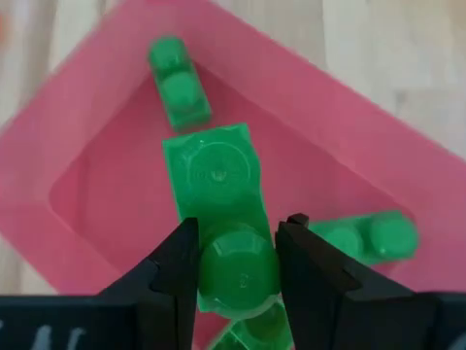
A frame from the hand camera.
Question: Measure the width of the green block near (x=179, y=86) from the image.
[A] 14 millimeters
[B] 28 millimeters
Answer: B

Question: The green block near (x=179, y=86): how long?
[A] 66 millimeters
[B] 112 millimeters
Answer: A

